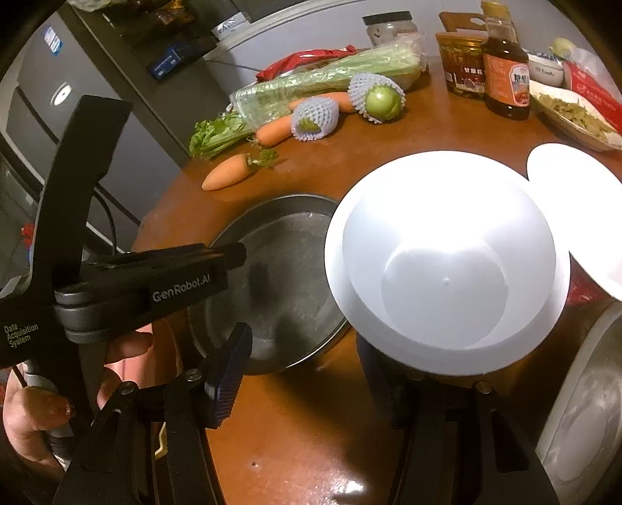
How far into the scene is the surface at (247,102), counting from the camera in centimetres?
28.3

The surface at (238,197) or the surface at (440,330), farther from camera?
surface at (238,197)

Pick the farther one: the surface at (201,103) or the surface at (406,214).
surface at (201,103)

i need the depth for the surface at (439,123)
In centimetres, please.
20.1

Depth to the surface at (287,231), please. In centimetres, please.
19.2

